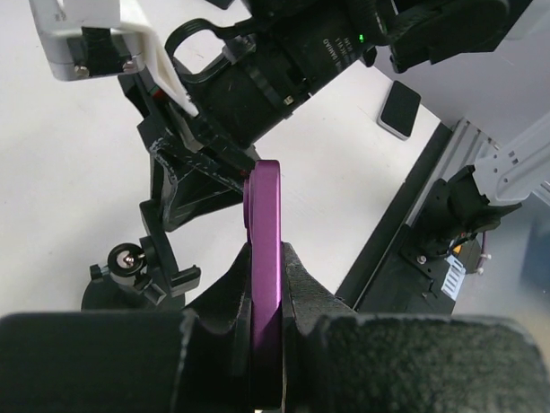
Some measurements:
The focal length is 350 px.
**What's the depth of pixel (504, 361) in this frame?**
About 1.2 inches from the camera.

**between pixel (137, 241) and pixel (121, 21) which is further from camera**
Probably pixel (137, 241).

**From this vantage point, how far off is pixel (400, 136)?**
The camera is 26.5 inches from pixel (400, 136).

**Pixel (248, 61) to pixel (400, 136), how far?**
approx 21.2 inches

